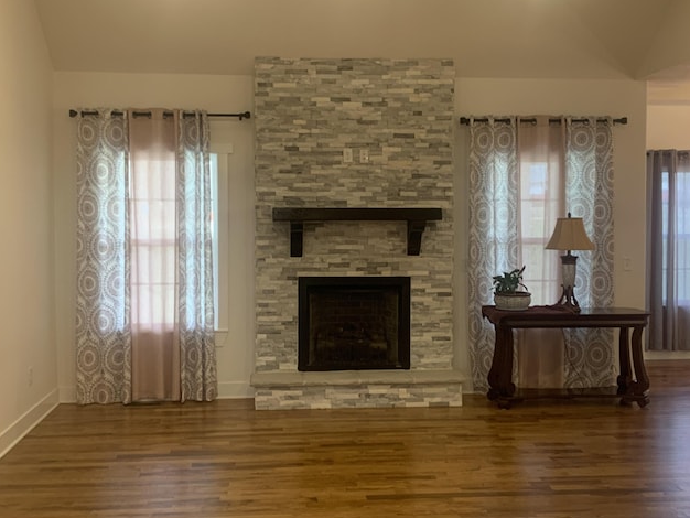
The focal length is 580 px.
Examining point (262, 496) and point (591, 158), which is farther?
point (591, 158)

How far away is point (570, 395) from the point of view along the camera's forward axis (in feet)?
14.9

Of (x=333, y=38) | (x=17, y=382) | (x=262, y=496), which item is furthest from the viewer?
(x=333, y=38)

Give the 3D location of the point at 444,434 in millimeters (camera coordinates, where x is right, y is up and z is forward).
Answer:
(673, -1186, 3940)

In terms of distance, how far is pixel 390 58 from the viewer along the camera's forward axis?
4.75m

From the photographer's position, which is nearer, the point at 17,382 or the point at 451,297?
the point at 17,382

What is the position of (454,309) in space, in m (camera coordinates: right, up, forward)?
(0.93, -0.43, 4.97)

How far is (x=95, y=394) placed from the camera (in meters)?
4.65

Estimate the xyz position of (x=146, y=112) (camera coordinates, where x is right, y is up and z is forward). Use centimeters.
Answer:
(-158, 116, 463)

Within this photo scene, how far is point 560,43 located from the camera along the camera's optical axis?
472cm

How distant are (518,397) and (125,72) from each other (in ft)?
13.3

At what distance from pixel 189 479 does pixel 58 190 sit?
2.71m

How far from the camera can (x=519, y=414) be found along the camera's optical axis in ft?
14.4

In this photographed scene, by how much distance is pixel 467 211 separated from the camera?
493 centimetres

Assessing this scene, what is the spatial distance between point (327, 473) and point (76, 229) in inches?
112

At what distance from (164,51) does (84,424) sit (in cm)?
288

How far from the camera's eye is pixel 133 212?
4635mm

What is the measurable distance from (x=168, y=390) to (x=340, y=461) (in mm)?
1877

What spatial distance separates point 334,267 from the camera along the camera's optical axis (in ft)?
15.5

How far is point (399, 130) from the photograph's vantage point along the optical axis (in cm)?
476

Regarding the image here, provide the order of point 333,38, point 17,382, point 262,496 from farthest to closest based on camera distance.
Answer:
1. point 333,38
2. point 17,382
3. point 262,496

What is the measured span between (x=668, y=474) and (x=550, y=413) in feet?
3.81

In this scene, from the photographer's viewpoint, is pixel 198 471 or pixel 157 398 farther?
pixel 157 398
